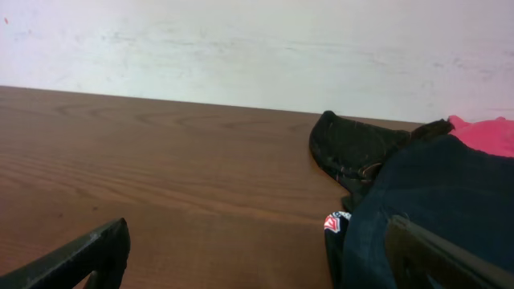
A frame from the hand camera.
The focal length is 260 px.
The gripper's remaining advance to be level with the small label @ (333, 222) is 7.0 in.
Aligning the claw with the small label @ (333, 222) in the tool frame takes 3.7 in to the right and 5.8 in down.
